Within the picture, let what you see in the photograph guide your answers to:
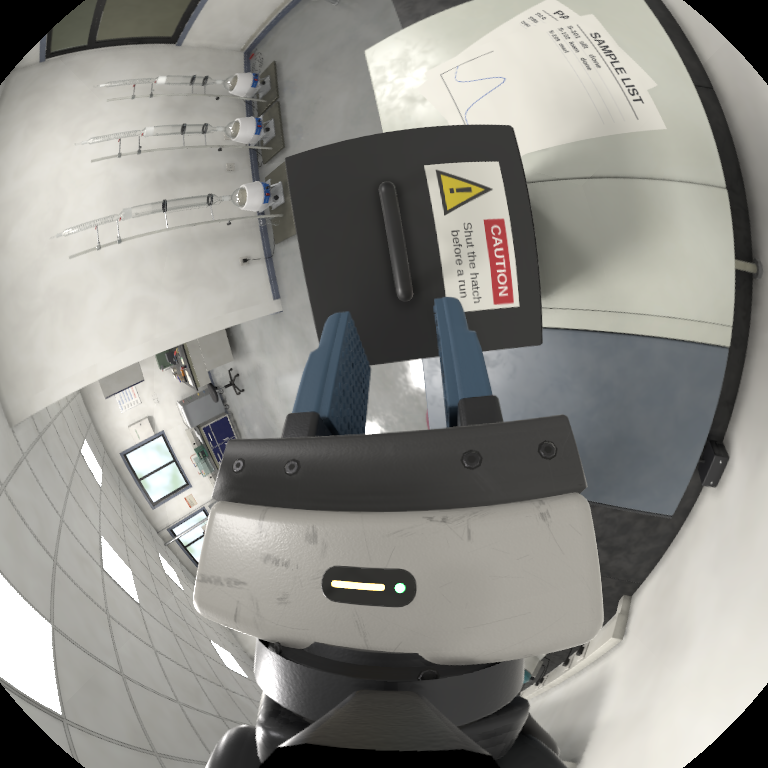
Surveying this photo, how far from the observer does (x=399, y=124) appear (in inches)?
13.68

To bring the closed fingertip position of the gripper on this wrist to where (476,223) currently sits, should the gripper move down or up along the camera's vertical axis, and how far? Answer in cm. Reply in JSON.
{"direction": "up", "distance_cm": 8.6}

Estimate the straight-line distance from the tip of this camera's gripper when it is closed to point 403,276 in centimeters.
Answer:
5.4

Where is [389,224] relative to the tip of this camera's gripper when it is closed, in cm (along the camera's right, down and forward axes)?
(-0.4, -7.1, 2.2)

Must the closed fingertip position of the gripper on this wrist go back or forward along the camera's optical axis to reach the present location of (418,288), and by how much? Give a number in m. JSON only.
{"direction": "forward", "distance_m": 0.059}

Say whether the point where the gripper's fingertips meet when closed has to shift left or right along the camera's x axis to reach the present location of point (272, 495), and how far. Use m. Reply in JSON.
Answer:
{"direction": "left", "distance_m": 0.034}

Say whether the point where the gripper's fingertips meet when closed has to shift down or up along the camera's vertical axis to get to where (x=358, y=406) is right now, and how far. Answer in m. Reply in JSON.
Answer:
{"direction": "down", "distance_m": 0.030}

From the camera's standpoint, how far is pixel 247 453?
7.5 centimetres

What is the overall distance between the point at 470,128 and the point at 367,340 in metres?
0.173

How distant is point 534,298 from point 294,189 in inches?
7.32

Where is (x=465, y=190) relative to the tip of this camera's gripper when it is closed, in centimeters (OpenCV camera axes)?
(4.7, -10.7, 3.0)

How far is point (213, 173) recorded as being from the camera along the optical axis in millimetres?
1833

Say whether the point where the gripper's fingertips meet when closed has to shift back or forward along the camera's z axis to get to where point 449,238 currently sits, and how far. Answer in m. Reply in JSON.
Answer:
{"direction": "forward", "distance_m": 0.044}

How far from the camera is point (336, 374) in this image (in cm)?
9.7

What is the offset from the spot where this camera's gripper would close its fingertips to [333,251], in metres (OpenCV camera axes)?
(-0.041, -0.069, 0.054)

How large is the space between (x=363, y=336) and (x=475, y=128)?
174 mm

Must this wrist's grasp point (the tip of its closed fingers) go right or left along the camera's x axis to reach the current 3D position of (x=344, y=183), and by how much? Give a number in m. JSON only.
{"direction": "left", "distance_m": 0.033}

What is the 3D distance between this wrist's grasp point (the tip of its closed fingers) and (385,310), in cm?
7.4

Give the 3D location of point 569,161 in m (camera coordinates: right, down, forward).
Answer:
(0.232, -0.278, 0.239)

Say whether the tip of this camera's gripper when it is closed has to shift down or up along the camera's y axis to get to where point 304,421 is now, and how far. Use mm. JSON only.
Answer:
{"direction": "down", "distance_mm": 32}
